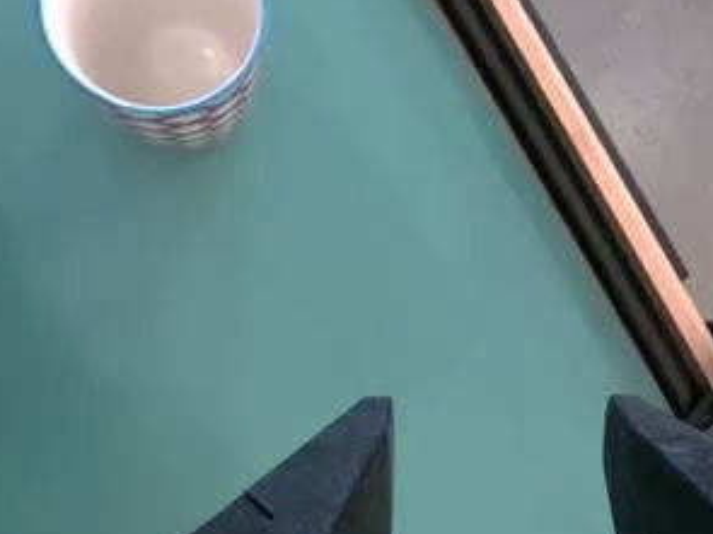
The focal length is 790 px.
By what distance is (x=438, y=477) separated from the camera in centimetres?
41.6

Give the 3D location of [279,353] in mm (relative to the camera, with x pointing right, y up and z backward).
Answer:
(-39, -46, -413)

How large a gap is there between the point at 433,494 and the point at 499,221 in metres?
0.154

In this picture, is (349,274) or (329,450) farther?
(349,274)

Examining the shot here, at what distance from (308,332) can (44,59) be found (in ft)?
0.621

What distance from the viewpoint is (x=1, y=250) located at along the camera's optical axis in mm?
404

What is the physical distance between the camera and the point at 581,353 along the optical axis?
0.432 m

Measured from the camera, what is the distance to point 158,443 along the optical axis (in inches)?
15.82

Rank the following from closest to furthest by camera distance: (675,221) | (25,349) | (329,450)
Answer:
(329,450) → (25,349) → (675,221)

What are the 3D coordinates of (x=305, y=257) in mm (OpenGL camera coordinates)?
(-25, 5, -420)

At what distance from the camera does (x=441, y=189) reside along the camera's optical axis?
43.3 cm

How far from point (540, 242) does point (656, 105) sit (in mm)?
1026

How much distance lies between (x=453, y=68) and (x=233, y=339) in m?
0.191

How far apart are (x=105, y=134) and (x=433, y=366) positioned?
0.677ft

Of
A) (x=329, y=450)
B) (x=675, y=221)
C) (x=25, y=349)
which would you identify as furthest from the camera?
(x=675, y=221)

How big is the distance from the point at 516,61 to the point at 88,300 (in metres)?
0.260

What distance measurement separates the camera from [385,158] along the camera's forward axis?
1.414 feet

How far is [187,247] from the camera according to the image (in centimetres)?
41.4

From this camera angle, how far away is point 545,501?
1.381 feet

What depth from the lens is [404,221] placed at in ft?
1.406

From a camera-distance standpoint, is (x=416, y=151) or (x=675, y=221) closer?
(x=416, y=151)

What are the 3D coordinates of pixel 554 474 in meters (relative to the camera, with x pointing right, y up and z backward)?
(0.111, -0.116, -0.423)
